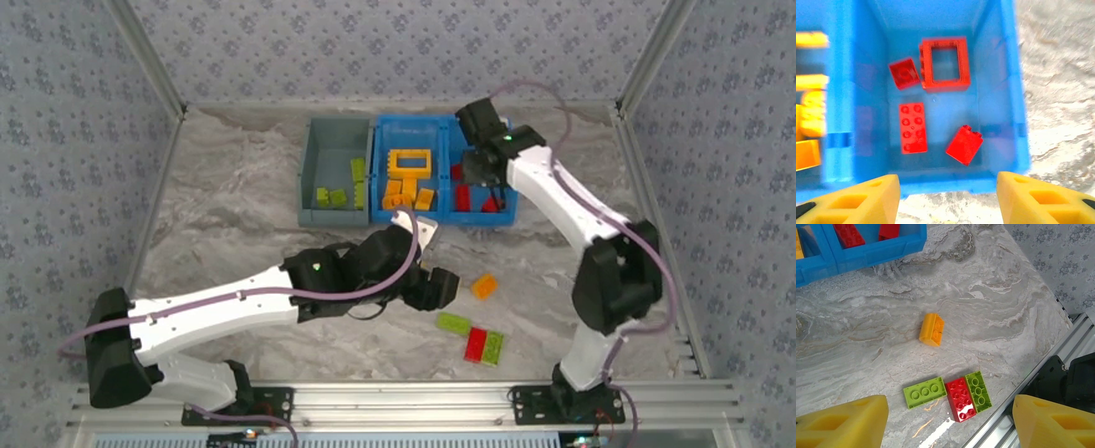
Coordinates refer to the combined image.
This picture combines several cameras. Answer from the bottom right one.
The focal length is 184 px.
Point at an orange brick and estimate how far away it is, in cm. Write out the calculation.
Location: (931, 330)
Edges: (929, 345), (934, 313)
Apparent span = √((934 - 929)² + (345 - 313)²) = 32 px
True span ≈ 5.4 cm
Depth = focal length · true span / apparent span = 184 · 5.4 / 32 = 31.1 cm
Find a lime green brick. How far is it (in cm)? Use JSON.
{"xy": [924, 392], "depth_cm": 28.5}
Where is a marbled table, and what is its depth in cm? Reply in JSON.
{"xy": [991, 294], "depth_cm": 41.2}
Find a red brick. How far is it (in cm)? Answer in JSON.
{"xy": [960, 399], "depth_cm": 29.3}
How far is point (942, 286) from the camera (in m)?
0.37
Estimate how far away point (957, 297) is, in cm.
37.3
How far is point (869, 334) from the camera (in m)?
0.28
